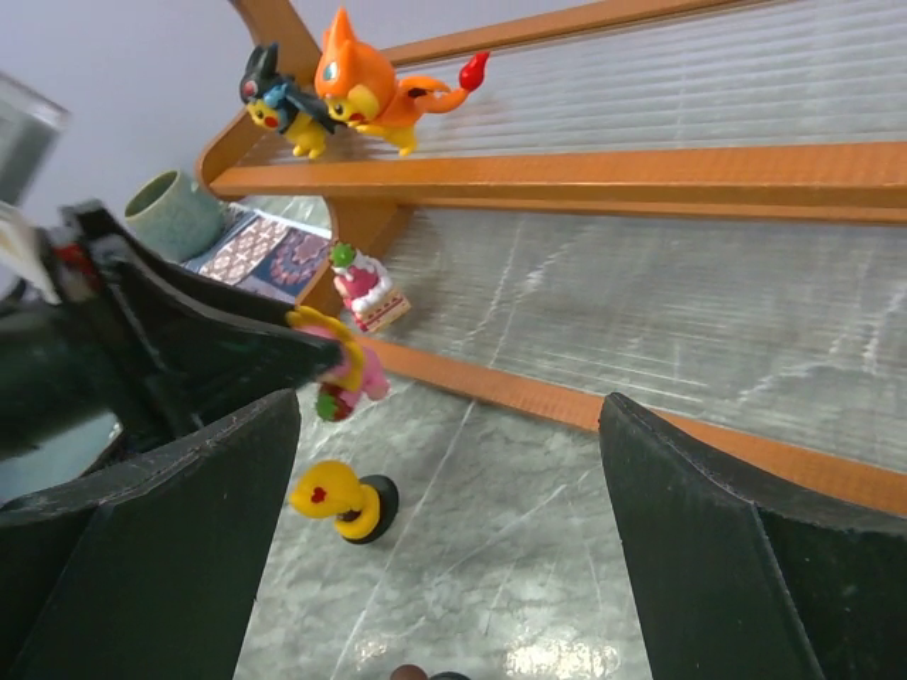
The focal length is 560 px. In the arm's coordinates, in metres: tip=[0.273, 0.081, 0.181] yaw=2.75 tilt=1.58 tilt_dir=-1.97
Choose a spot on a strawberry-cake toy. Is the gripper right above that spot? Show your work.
Strawberry-cake toy: at (366, 289)
Going straight down, the gripper lands at: (619, 587)
Offset right in the picture ≈ -0.138 m
Offset up in the picture ≈ 0.211 m
Picture right, in the arm's axes = (cos(yaw), sin(yaw)) = (cos(2.75), sin(2.75)) = (-0.924, 0.382)
Picture up, in the arm's axes = (-sin(yaw), cos(yaw)) = (-0.382, -0.924)
Move = offset right · picture right + offset up · picture up = -0.138 · (-0.924, 0.382) + 0.211 · (-0.382, -0.924) = (0.047, -0.248) m
Target = tip + move = (0.273, 0.081) + (0.047, -0.248) = (0.320, -0.167) m
Length of the move = √(0.047² + (-0.248)²) = 0.252 m
Lined up (within 0.02 m)? 0.252 ≥ 0.02, so no
